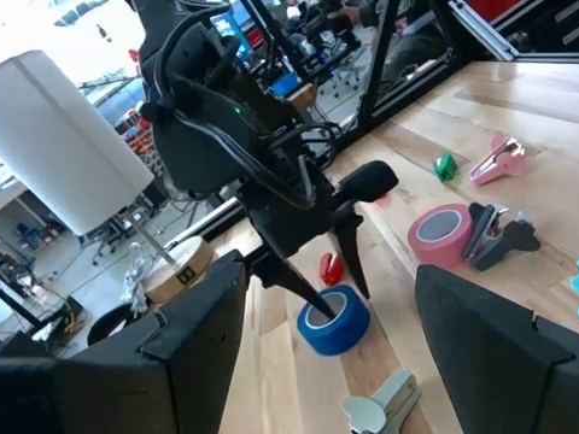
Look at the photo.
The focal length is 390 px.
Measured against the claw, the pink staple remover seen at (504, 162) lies right.
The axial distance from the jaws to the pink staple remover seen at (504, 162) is 280 millimeters.
